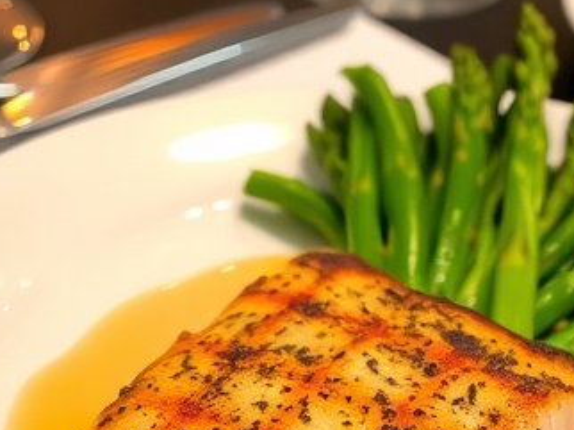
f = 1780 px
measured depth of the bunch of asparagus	0.499 m
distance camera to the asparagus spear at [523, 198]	0.501 m
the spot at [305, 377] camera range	0.431 m
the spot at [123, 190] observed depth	0.503 m
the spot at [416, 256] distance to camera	0.503 m
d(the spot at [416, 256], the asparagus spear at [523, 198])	0.034 m
